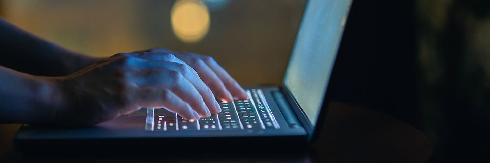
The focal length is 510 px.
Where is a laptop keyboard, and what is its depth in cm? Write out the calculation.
Location: (220, 120)
Edge pixels: (147, 123), (271, 112)
Size in pixels = sqrt((271 - 147)**2 + (123 - 112)**2) = 124 px
True size ~ 10.5 cm
Distance from the camera = focal length * true size / size in pixels = 510 * 10.5 / 124 = 43.2 cm
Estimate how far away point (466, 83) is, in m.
0.601
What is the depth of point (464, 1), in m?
0.602
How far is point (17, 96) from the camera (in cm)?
40.0
